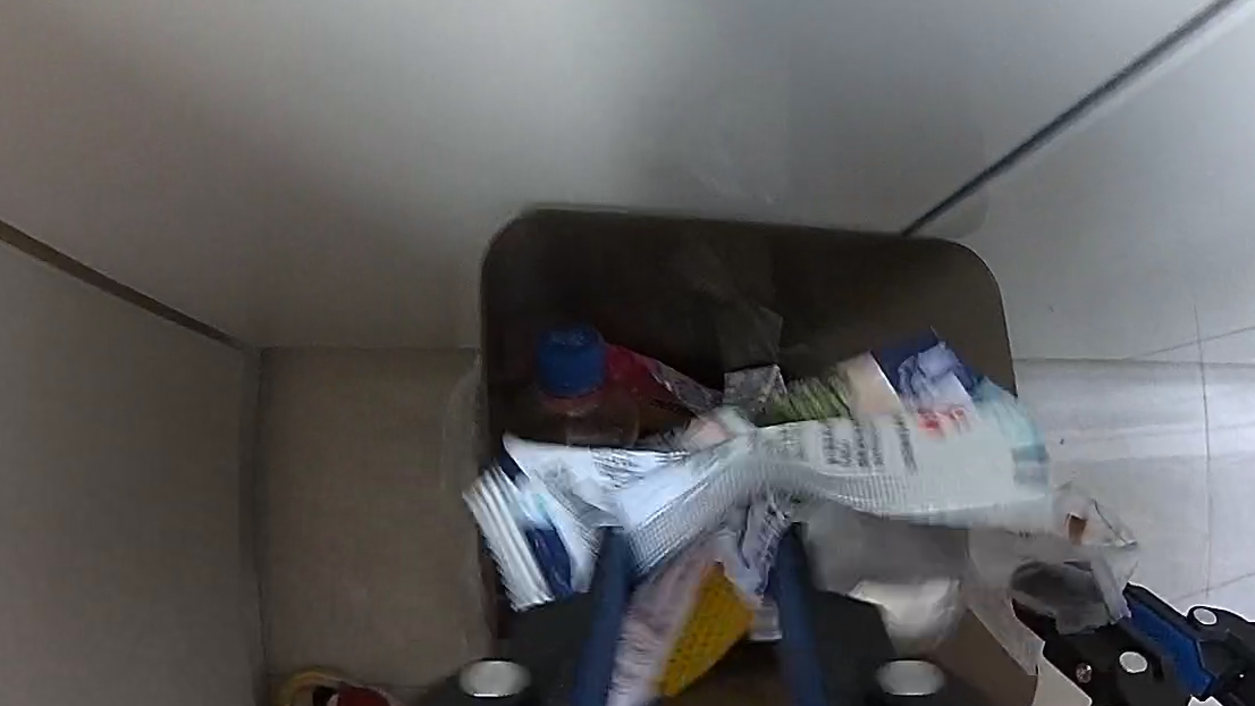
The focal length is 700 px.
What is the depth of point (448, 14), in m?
0.119
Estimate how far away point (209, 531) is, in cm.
37.6
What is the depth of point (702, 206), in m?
0.227
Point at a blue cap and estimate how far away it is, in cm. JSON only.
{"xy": [571, 354], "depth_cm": 27.3}
